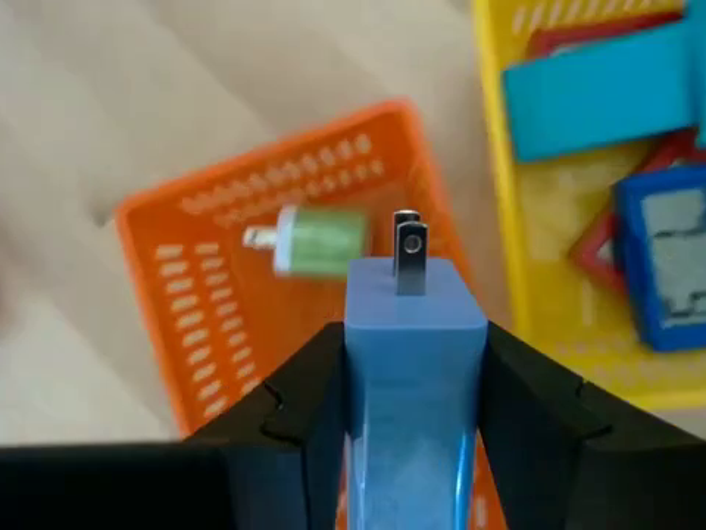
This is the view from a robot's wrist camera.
real distance the point at (97, 108) to the point at (75, 118) (inches): 0.5
farther from camera (the point at (75, 118) vs the point at (477, 174)): point at (75, 118)
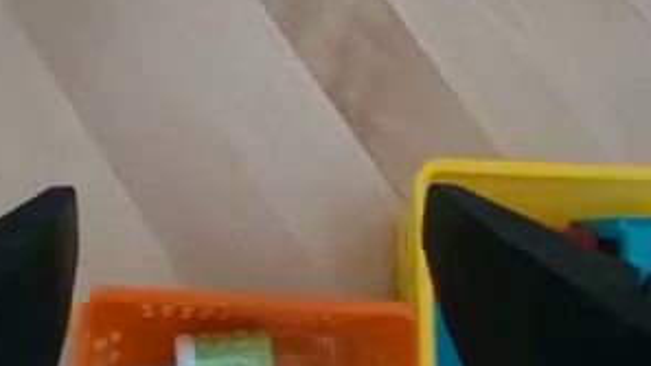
real distance the point at (636, 60) to the point at (380, 44) (inches): 4.5
farther from camera (the point at (437, 281) vs the point at (395, 272)): point at (395, 272)
